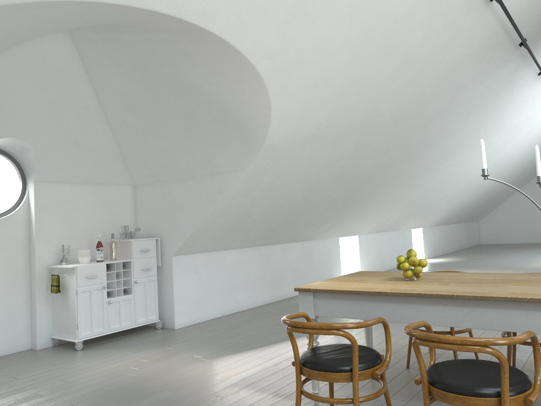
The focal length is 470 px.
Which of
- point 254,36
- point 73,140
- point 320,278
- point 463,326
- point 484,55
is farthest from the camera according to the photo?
point 320,278

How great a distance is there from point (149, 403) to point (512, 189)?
16651 millimetres

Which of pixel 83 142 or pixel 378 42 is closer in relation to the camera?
pixel 378 42

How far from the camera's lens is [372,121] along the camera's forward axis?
604cm

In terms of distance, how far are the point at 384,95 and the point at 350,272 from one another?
18742 mm

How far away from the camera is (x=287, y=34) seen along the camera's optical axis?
3849 mm

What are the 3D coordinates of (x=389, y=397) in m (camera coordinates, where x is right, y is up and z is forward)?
(0.69, -1.20, 2.71)

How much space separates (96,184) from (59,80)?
1682mm

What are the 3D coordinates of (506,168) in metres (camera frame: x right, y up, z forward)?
(6.68, 0.58, 13.27)

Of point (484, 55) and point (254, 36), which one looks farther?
point (484, 55)

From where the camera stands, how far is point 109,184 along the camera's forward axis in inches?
241

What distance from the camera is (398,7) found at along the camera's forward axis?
4.39 m

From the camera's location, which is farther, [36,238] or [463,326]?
[36,238]

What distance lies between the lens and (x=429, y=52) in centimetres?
541

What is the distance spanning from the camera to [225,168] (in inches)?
213

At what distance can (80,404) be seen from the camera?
11.3 ft

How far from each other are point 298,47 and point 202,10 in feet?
3.67

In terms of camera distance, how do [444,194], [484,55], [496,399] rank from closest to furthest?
[496,399]
[484,55]
[444,194]

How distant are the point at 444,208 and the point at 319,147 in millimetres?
8312

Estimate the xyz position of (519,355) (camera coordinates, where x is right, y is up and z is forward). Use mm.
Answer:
(2135, -1427, 4015)

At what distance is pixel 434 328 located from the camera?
5.17 meters

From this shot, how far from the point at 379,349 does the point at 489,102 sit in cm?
534

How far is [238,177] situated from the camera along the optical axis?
5.31m
